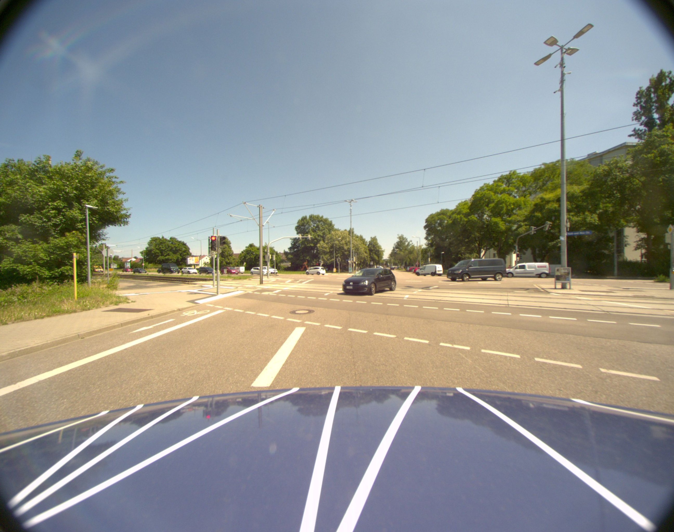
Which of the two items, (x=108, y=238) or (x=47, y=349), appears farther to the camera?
(x=108, y=238)

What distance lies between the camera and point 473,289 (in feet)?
51.5

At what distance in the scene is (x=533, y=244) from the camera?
31.3 metres

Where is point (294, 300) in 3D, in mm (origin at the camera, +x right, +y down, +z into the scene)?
(-2158, 1558, 11684)

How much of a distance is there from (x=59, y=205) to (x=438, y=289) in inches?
962

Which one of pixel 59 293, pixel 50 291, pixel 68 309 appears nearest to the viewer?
pixel 68 309

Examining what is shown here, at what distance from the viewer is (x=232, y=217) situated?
63.5 feet

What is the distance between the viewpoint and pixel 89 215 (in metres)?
15.7

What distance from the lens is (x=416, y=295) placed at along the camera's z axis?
13.2m

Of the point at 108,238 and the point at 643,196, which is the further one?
the point at 643,196

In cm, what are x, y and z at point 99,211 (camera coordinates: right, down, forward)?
(-1669, -402, 1653)

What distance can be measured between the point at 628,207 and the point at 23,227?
54387 mm

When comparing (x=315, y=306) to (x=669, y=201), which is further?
(x=669, y=201)

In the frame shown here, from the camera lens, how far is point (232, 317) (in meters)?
8.05

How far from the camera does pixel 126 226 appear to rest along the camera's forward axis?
64.5 ft

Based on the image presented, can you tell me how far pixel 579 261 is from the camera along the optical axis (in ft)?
98.8

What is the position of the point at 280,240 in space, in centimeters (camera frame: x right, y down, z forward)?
(-805, -396, 3288)

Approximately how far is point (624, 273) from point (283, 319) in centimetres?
4094

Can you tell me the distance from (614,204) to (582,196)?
2902mm

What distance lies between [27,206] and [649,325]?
28.5 m

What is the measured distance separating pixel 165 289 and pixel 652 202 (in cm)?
4584

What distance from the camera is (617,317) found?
7474 mm

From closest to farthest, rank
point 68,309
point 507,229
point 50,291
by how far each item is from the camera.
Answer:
point 68,309 < point 50,291 < point 507,229
